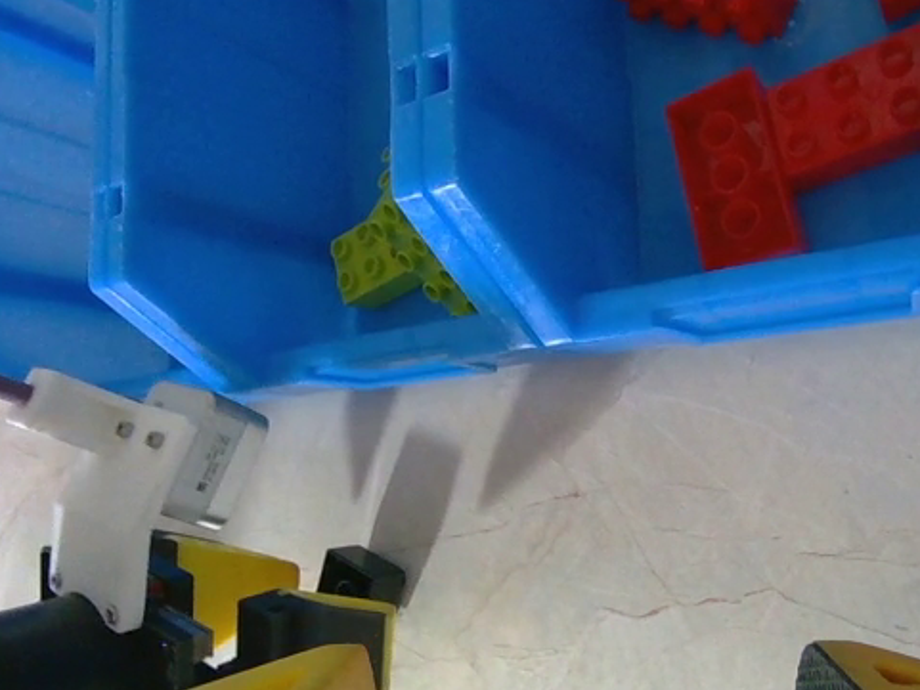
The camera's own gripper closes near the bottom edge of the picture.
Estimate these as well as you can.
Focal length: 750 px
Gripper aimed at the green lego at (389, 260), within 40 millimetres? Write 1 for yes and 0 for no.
0
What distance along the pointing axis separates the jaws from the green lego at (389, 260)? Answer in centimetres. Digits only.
25.1
